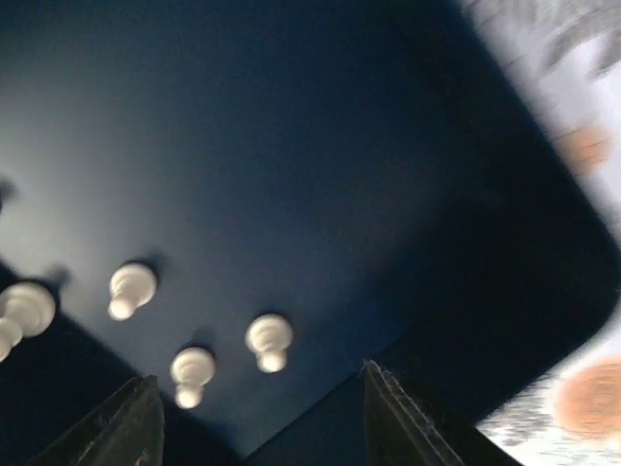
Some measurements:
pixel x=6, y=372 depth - 15.5 centimeters.
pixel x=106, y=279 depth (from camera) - 15.9 centimeters.
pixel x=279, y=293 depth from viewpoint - 17.2 centimeters.
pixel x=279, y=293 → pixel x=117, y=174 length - 7.3 centimeters.
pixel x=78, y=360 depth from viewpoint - 16.6 centimeters.
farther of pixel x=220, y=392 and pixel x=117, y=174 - Pixel x=220, y=392.
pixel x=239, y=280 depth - 16.8 centimeters.
